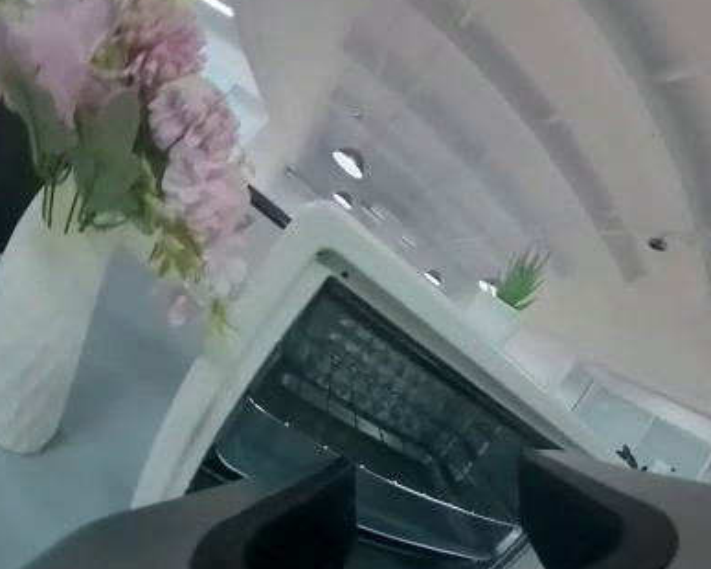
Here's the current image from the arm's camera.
Which is farther from the spot the photo was taken from, the surface at <311, 421> or the surface at <612, 189>?
Answer:
The surface at <612, 189>
please estimate depth for the surface at <432, 111>
Use metres. Round it.
Answer:
3.4m
Any idea how far the surface at <311, 421> is from the surface at <588, 377>? Use metres. Round it.
Answer:
5.3m
the depth at the surface at <596, 338>? Use metres. Round it.
Answer:
2.9m
Roughly how far is the surface at <432, 111> from the surface at <504, 142> in the actual scene? Use metres. Round it.
Answer:
1.1m
how far the surface at <612, 189> from the surface at <493, 219>
Use metres. Round it.
Answer:
2.0m
